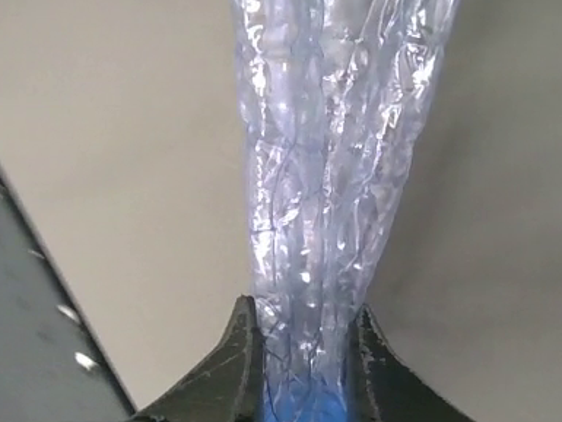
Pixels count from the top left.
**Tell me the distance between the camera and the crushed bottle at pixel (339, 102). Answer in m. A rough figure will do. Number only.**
0.11

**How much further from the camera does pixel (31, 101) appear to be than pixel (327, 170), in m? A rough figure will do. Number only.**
0.06

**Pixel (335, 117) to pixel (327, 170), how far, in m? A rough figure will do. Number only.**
0.01

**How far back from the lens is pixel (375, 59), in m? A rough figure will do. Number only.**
0.11

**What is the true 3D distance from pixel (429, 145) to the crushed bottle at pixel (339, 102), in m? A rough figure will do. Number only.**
0.04

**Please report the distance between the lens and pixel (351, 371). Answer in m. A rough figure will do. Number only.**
0.10

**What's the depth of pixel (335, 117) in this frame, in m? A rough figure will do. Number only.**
0.11

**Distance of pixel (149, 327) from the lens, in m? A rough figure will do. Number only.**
0.18

